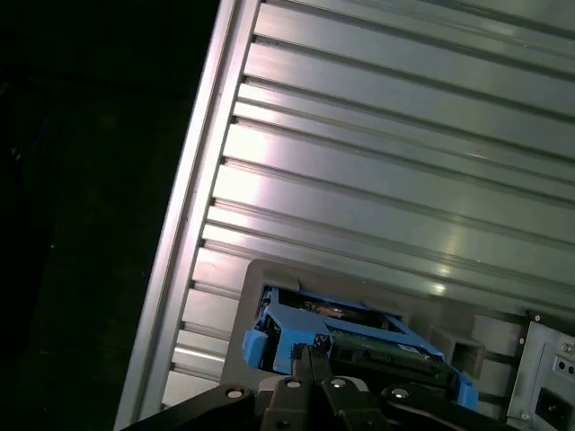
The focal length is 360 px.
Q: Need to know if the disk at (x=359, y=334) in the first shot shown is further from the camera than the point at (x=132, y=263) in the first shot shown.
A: No
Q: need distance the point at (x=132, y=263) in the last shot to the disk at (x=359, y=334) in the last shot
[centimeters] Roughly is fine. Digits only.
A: 105
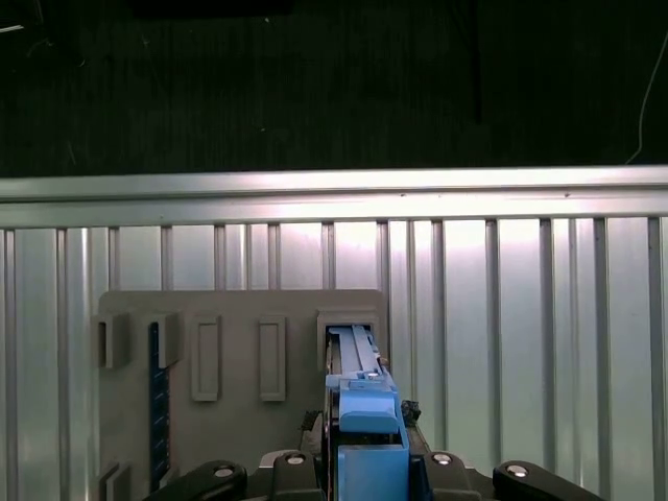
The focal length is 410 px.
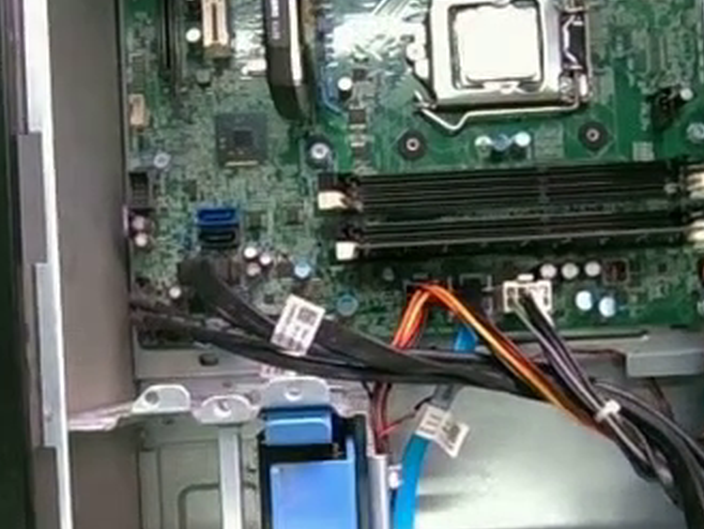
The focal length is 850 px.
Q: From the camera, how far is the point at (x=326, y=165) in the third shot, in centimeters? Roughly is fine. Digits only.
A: 36
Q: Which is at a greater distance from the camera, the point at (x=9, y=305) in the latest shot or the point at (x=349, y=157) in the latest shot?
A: point at (x=349, y=157) in the latest shot
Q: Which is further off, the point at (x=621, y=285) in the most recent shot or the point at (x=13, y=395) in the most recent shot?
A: point at (x=621, y=285) in the most recent shot
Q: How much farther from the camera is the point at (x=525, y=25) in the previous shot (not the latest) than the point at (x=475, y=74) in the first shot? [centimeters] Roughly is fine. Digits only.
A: 78
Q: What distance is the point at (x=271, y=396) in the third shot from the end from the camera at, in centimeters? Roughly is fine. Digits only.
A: 11
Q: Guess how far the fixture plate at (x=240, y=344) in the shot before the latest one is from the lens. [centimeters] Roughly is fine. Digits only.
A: 29
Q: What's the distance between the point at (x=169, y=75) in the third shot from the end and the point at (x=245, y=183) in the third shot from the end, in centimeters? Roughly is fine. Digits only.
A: 95
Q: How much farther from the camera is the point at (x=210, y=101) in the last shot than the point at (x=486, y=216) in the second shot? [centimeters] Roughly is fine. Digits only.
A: 6
